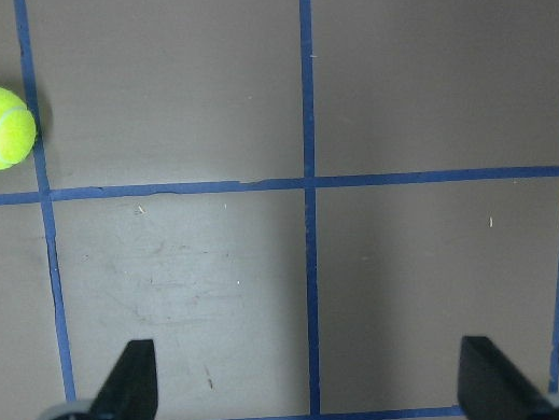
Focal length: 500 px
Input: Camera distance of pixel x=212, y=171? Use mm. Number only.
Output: 449
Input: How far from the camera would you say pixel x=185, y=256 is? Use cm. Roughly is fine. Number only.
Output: 46
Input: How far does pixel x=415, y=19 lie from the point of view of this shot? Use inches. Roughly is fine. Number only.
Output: 17
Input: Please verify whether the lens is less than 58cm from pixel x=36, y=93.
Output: Yes
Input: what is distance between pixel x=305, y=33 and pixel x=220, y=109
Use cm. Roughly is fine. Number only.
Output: 10
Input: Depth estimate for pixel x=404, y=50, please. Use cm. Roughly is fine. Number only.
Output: 44
